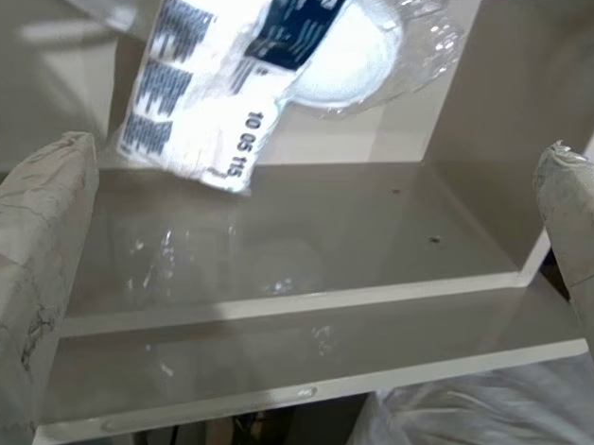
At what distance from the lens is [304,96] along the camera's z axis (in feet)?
1.376

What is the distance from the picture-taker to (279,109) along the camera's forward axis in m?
0.384

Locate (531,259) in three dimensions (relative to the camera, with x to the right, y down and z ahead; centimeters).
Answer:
(16.5, 2.6, 44.1)

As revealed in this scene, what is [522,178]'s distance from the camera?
0.453 metres

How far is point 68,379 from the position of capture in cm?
31.2

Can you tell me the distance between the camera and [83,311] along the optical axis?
0.348m

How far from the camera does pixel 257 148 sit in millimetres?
408

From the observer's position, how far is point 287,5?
0.313 meters

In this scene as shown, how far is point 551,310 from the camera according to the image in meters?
0.441

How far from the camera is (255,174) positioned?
487mm
